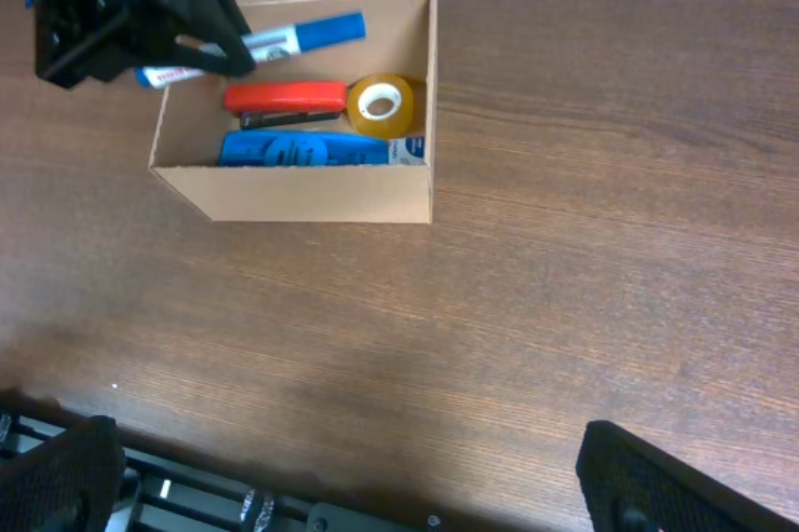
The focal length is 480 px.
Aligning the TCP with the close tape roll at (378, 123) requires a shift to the right.
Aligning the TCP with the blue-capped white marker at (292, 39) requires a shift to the left.
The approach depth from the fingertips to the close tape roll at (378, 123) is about 34.4 centimeters.
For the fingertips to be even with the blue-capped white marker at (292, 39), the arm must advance 23.6 centimeters.
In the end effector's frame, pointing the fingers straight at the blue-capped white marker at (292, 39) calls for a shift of 3.7 centimeters left and 7.5 centimeters up.
